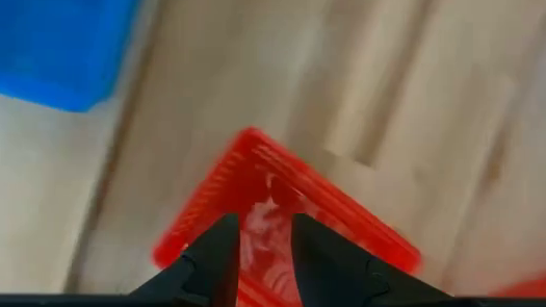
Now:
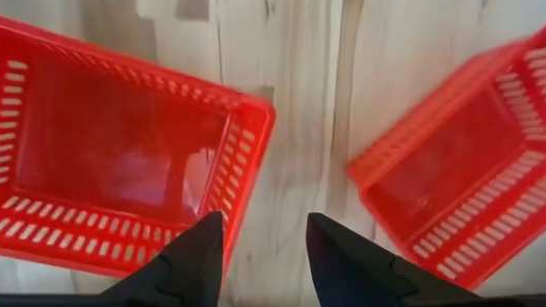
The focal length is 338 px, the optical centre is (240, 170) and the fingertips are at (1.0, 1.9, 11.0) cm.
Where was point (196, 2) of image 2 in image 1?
[369, 154]
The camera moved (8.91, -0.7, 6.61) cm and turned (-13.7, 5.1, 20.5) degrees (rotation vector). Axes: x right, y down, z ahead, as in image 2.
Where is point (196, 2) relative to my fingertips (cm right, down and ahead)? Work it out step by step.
Same point in image 1: (369, 154)
Lens distortion: small
Corrected for the turn = (369, 154) rotated by (13.7, -5.1, -20.5) degrees = (314, 33)
Disparity in x = 314 - 196 = 118 px
Pixels from centre = 314 - 240 = 74 px
Depth = (focal length · move right - pixels from centre · move ahead) / disparity = (338 · 8.91 - 74 · 6.61) / 118 = (3011.58 - 489.14) / 118 = 2522.44 / 118 = 21.4 cm
Right of the camera = (x - centre x) · depth / focal length = (196 - 240) · 21.4 / 338 = -2.8 cm
Down from the camera = (y - centre y) · depth / focal length = (2 - 170) · 21.4 / 338 = -10.6 cm
From the fingertips = (right, down, depth) - fingertips = (-2.8, -10.6, 21.4) - (1.0, 1.9, 11.0) = (-3.8, -12.5, 10.4) cm
Is that point where the fingertips would close? no
